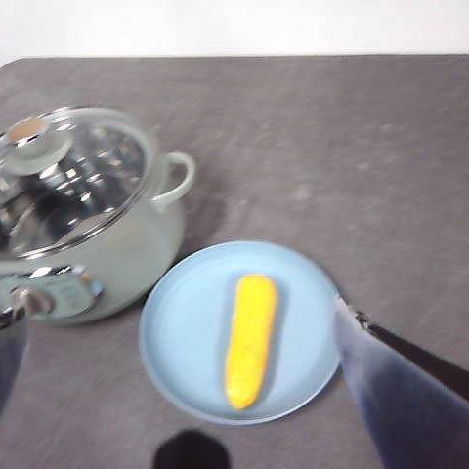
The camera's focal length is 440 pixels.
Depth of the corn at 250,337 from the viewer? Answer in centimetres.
It's about 40 centimetres away.
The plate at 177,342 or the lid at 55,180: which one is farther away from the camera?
I think the lid.
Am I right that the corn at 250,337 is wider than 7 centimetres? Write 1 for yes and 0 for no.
0
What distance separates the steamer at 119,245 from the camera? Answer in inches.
Approximately 17 inches.
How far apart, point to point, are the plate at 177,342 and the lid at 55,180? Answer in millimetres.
I'd say 263 millimetres.
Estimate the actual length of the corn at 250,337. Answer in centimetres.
Around 13 centimetres, longest side.
